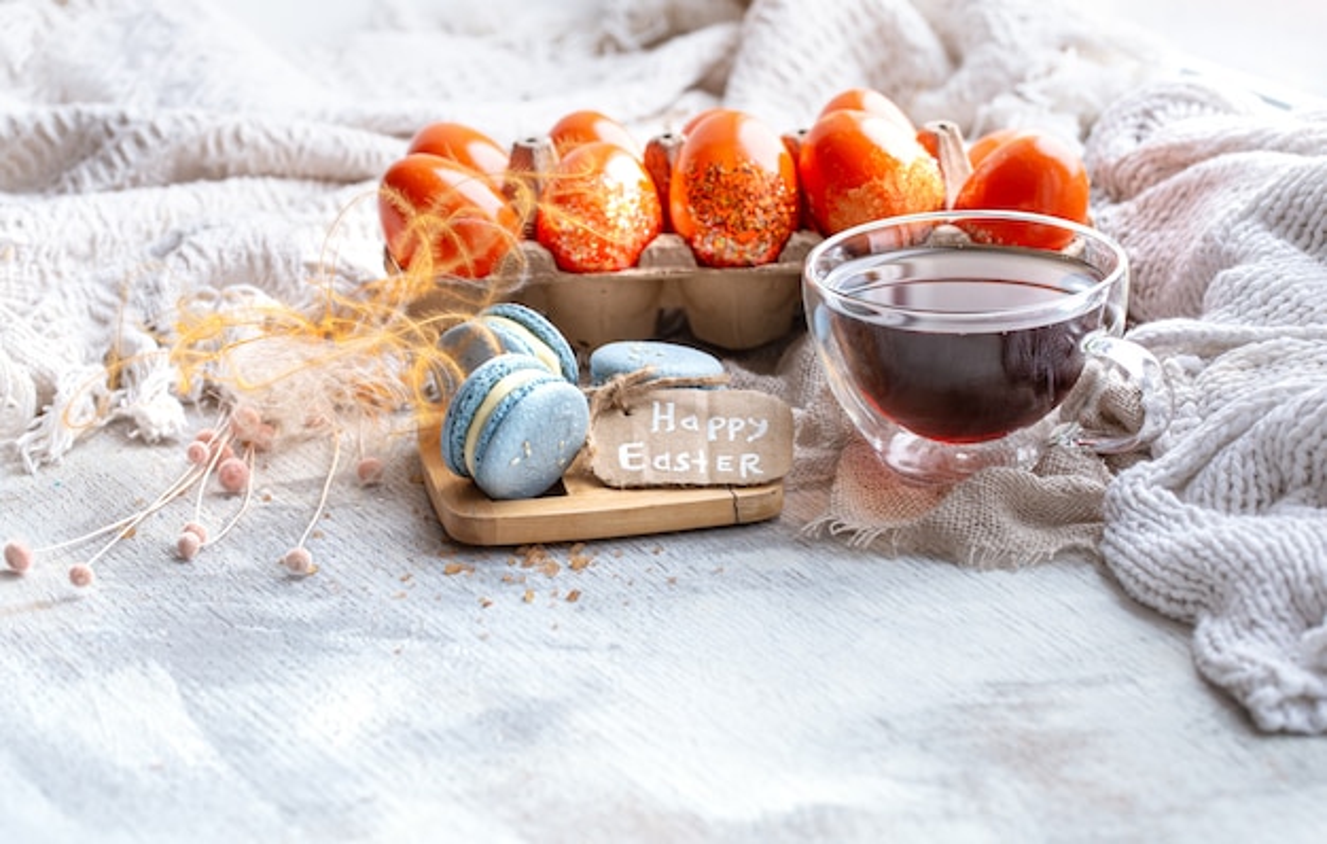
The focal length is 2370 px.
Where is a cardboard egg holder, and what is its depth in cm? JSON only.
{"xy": [656, 295], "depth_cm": 83.5}
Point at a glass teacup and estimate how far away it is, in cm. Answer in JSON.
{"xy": [974, 338], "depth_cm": 69.5}
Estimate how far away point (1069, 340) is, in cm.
70.8
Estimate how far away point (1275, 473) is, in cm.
69.5
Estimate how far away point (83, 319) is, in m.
0.865
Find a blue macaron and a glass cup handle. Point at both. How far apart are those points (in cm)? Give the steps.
Blue macaron: at (514, 427), depth ≈ 70.9 cm
Glass cup handle: at (1141, 380), depth ≈ 72.6 cm
Difference in the image plane ≈ 19.2 cm
Depth difference = 72.6 − 70.9 = 1.7 cm
Total distance = √(difference in the image plane² + depth difference²) = √(19.2² + 1.7²) = 19.3 cm
